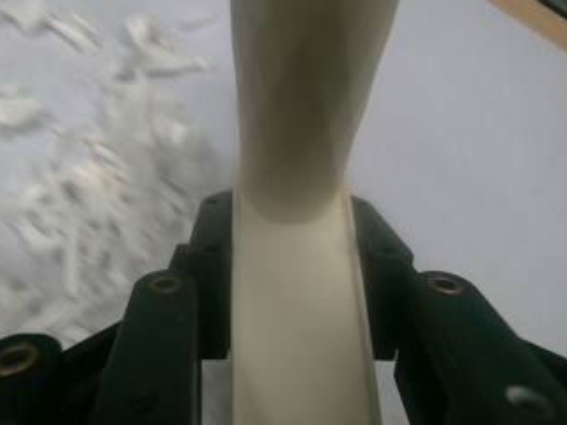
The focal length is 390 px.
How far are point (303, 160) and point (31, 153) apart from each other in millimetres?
137

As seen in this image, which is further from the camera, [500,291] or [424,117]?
[424,117]

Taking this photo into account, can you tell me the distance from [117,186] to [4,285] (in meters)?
0.057

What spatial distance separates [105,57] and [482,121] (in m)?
0.225

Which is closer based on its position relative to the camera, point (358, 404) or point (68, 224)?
point (358, 404)

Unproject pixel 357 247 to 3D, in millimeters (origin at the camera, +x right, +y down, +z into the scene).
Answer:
(16, 8, 89)

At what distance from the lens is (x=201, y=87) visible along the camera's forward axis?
0.656ft

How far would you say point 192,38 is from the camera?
21.6 cm

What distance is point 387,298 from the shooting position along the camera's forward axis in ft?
0.266

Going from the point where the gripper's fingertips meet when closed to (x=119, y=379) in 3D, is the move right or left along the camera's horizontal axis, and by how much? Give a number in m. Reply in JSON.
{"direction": "left", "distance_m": 0.021}

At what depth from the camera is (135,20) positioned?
209 mm

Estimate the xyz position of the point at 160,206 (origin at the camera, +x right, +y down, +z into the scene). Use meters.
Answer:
(-0.053, -0.003, 0.162)

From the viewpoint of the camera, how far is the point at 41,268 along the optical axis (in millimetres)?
139

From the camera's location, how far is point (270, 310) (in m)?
0.078

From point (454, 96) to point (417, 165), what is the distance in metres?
0.071

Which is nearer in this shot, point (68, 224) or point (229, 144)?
point (68, 224)

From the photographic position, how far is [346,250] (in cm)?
8.8

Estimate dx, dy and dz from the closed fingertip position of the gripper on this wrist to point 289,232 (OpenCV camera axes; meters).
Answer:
(0.002, -0.002, -0.022)

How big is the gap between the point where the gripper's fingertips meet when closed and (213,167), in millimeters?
80

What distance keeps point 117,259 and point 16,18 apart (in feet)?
0.489

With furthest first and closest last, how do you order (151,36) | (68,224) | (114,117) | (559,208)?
1. (559,208)
2. (151,36)
3. (114,117)
4. (68,224)

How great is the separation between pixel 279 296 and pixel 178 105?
0.463 feet

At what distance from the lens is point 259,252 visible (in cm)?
8.7

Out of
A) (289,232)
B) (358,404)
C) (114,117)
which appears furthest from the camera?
(114,117)

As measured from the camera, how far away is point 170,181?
0.170m

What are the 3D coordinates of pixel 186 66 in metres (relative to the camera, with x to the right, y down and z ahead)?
(-0.052, -0.079, 0.203)

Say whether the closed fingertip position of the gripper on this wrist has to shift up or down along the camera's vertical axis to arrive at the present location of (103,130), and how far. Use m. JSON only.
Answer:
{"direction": "up", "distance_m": 0.045}
